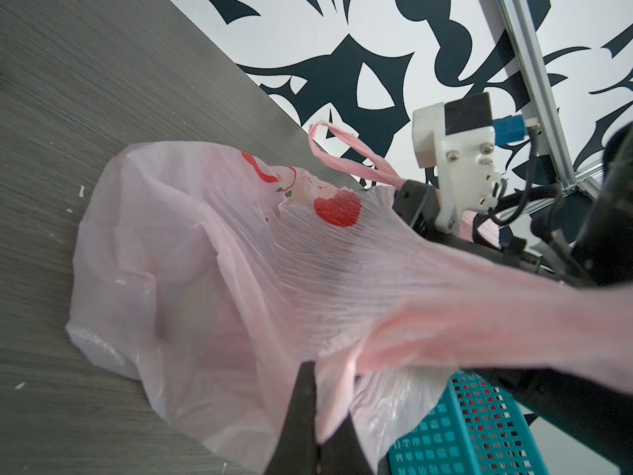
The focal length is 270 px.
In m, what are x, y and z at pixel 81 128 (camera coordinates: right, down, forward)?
(-0.194, -0.084, 0.213)

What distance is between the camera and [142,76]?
28.8cm

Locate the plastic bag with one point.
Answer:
[192, 267]

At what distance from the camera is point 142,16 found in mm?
333

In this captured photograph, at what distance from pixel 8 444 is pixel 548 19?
824 millimetres

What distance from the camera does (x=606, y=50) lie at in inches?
20.84

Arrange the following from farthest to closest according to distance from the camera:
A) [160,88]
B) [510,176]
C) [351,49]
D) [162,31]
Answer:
[510,176], [351,49], [162,31], [160,88]

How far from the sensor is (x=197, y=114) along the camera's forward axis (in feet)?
1.080

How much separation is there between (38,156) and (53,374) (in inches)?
5.43

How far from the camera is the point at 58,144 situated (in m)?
0.196

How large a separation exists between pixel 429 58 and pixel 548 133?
36.1 cm

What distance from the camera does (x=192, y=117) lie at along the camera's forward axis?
321 mm

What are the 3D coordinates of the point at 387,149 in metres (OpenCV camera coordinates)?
(0.179, -0.208, 0.666)

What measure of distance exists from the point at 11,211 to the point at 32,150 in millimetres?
48

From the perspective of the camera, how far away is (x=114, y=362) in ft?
0.534

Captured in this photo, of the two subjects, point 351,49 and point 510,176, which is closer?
point 351,49

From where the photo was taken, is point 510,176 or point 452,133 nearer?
point 452,133

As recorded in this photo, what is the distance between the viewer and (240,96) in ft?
1.413
